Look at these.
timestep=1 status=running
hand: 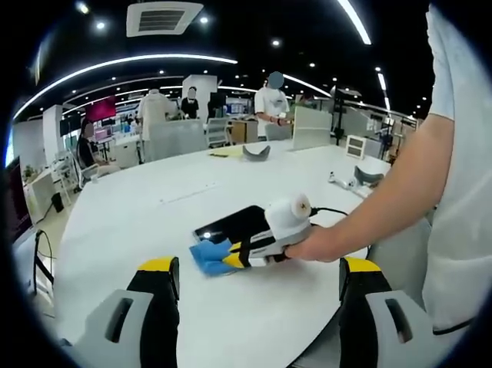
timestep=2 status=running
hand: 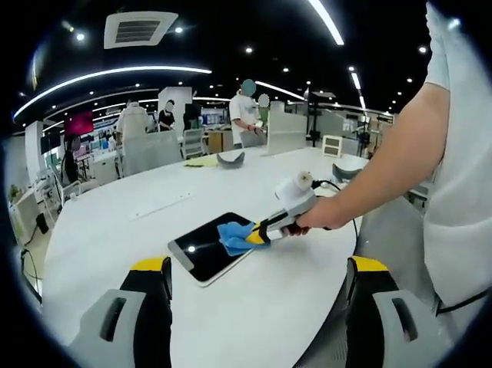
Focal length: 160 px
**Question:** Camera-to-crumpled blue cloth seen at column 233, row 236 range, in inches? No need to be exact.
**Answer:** 15 inches from the camera.

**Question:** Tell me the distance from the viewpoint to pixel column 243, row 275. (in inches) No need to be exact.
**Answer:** It's 12 inches away.

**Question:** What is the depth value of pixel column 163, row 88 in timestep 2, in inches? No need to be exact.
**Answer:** I'd estimate 169 inches.

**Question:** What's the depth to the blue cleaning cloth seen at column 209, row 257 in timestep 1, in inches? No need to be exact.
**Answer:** The depth is 12 inches.

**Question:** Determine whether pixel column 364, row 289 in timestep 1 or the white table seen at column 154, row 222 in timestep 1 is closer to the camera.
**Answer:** Closer: pixel column 364, row 289 in timestep 1

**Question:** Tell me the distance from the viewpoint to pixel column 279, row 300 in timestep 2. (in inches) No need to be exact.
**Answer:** The camera is 9 inches from pixel column 279, row 300 in timestep 2.

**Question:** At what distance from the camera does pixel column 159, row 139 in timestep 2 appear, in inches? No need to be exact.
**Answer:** Around 41 inches.

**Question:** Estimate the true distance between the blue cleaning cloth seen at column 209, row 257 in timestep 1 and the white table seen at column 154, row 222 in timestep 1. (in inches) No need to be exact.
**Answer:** I get 10 inches.

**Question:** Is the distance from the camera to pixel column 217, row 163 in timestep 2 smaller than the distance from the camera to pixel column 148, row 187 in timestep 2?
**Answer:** No

